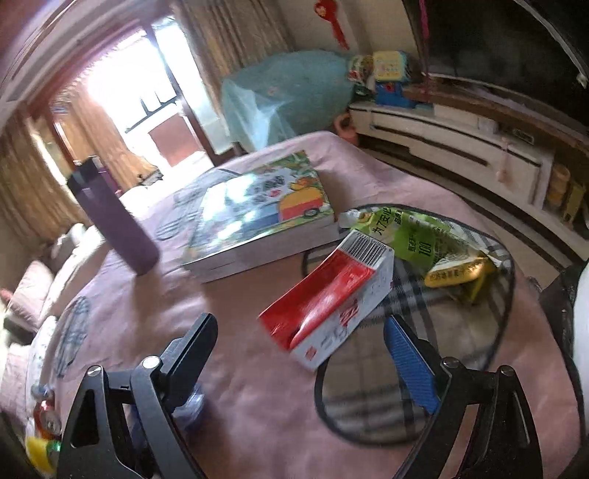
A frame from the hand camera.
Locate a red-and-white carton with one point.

<331, 294>

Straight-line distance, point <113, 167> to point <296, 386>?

380.0 centimetres

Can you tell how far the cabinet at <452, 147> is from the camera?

75.3 centimetres

